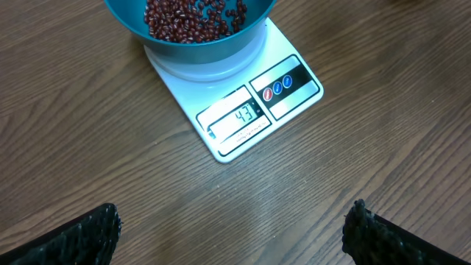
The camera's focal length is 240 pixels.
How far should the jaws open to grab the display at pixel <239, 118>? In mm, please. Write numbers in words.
Twenty-one millimetres.
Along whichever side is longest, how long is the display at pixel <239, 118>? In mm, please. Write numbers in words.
Fifty-two millimetres.
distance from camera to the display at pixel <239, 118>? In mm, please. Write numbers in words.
Two hundred sixty-seven millimetres.
